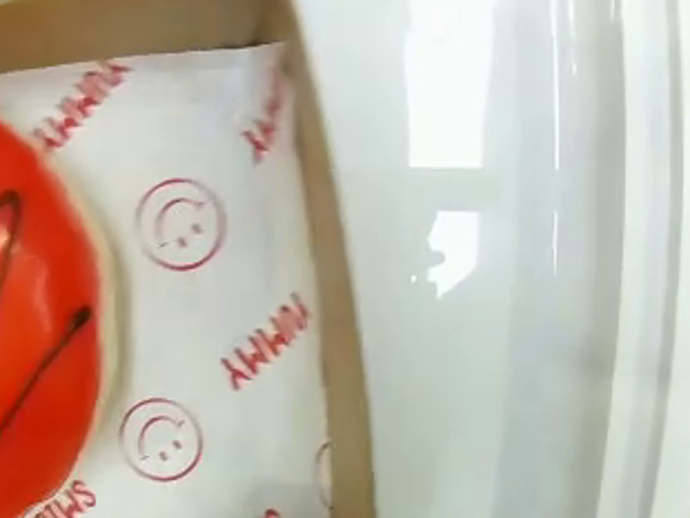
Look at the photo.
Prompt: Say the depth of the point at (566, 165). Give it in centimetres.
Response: That's 14.7cm.

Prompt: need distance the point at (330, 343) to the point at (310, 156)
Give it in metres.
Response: approx 0.034m

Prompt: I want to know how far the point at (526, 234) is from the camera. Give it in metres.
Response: The depth is 0.151m.

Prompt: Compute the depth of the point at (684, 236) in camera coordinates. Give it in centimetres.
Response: Close to 12.9cm.

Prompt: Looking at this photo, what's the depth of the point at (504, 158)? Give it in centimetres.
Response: It's roughly 15.0cm from the lens.

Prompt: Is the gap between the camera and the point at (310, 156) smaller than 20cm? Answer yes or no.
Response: Yes

